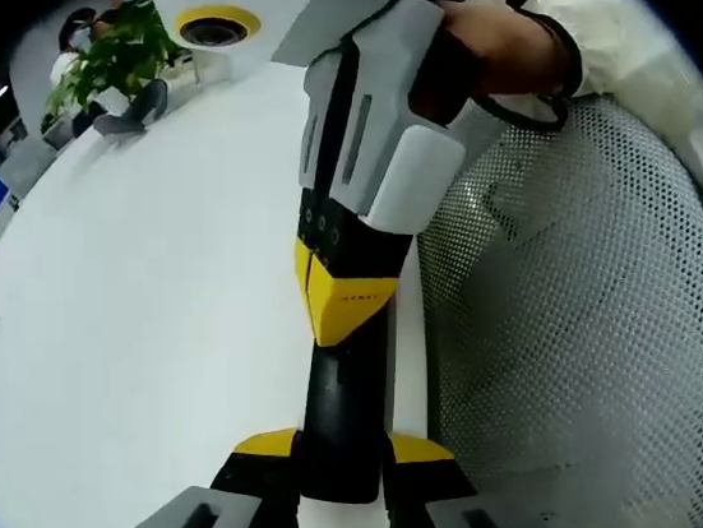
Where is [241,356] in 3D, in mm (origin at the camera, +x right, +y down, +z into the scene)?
(-62, 51, 138)

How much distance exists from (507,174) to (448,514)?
0.18 metres

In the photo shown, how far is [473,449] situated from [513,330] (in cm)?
7.0

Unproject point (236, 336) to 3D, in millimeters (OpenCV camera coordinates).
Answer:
(-68, 41, 145)

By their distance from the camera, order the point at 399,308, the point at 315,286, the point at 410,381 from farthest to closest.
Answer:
the point at 399,308 > the point at 410,381 > the point at 315,286

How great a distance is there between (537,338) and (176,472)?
0.689 ft

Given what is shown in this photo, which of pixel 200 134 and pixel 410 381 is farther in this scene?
pixel 200 134

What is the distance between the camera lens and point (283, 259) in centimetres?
17.6

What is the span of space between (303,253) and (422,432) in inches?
4.21

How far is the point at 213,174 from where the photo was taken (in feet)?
0.78

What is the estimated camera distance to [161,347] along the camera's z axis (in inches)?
5.36

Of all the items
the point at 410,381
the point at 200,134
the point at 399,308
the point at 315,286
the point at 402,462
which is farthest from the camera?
the point at 200,134

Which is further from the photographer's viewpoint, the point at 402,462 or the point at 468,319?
the point at 468,319

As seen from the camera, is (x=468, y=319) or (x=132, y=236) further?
(x=132, y=236)

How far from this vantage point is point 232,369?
0.436 ft

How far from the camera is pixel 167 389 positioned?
0.398 feet

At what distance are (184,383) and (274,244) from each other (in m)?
0.11

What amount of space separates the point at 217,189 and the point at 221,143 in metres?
0.10

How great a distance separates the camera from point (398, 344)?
143 mm

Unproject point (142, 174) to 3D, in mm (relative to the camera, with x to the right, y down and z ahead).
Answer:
(-262, -125, 253)

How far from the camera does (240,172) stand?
236mm

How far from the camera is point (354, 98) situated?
0.07 m

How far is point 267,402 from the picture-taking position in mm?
124
